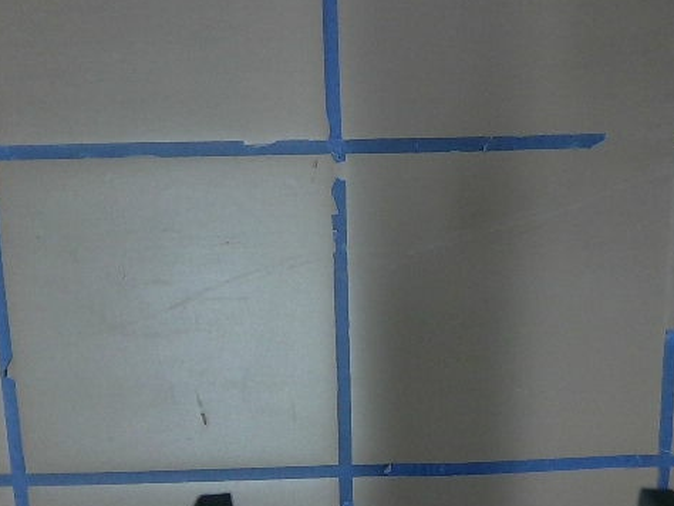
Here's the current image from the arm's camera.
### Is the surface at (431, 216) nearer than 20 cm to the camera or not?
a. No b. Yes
a. No

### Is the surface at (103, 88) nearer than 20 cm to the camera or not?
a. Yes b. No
b. No

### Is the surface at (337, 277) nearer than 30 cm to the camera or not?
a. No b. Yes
a. No

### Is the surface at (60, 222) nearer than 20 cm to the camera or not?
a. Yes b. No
b. No

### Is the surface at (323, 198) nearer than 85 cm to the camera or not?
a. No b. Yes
b. Yes

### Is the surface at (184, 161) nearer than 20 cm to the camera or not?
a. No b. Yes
a. No

